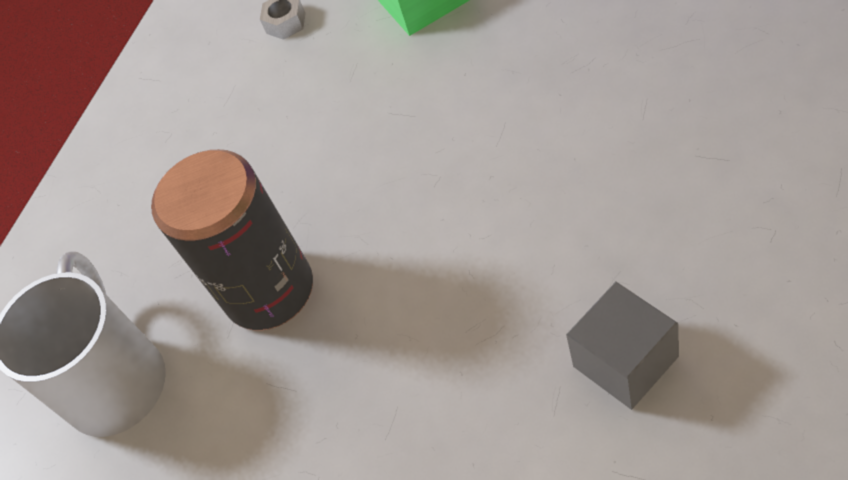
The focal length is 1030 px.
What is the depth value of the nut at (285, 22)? 32.9 inches
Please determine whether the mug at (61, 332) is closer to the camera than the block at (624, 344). No
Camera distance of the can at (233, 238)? 24.0 inches
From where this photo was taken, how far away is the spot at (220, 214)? 23.6 inches
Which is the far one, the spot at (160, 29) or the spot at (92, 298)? The spot at (160, 29)
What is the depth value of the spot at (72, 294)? 26.2 inches
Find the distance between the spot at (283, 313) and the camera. 26.9 inches
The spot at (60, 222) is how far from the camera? 31.2 inches
